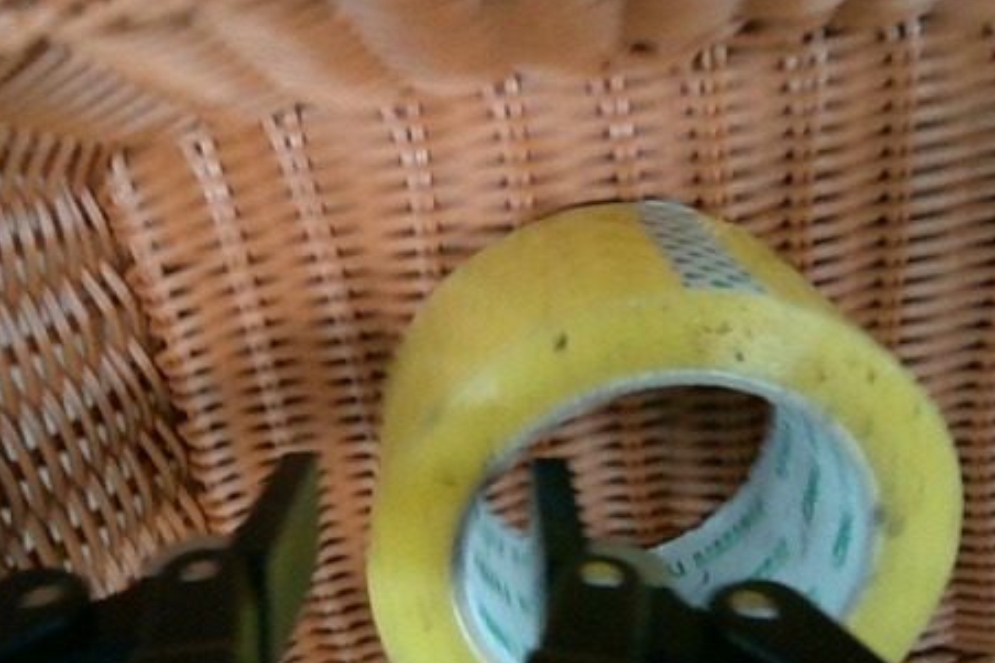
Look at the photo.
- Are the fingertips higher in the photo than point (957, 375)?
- No.
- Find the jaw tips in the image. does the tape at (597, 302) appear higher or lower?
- Higher.
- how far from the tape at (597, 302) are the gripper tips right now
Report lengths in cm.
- 5.8 cm.
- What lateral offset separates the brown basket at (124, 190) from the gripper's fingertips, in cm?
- 6.9 cm to the left.
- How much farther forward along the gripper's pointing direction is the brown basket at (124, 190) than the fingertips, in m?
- 0.034 m.
